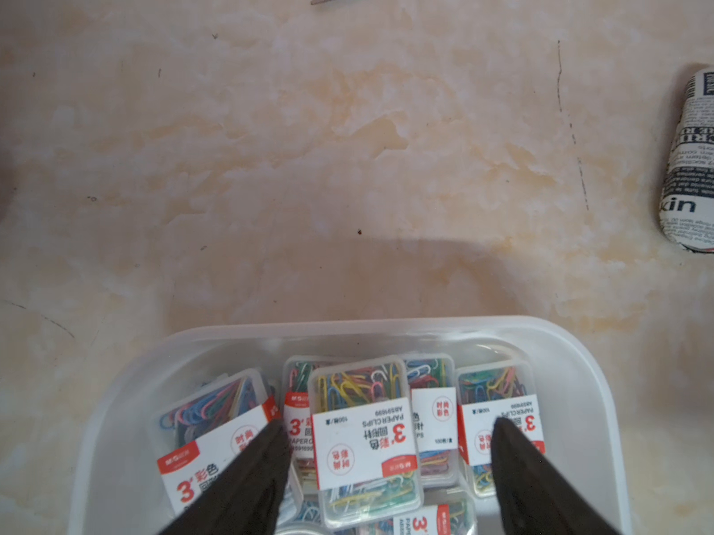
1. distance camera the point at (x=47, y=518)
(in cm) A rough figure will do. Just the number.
19
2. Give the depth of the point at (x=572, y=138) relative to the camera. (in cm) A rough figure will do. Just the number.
23
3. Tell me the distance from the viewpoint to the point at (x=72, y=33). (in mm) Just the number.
234
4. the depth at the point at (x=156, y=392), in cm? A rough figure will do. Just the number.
16
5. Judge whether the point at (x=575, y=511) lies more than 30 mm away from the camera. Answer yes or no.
yes
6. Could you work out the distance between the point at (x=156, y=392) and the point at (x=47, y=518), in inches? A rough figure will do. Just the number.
4
